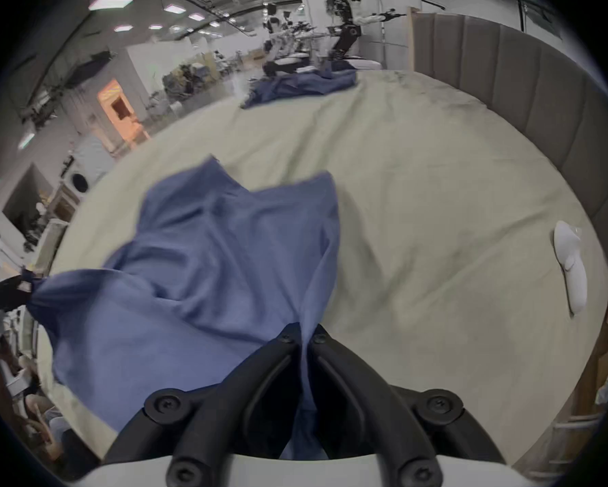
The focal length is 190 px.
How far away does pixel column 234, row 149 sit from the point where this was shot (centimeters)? ~30.8 cm
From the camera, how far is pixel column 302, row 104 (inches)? ~15.1 in
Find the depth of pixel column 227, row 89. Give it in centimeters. ~319.8 cm
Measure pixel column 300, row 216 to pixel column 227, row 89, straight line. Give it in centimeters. ~483.0 cm
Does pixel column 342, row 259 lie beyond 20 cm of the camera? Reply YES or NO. NO
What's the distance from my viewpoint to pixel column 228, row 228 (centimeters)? ~19.1 cm
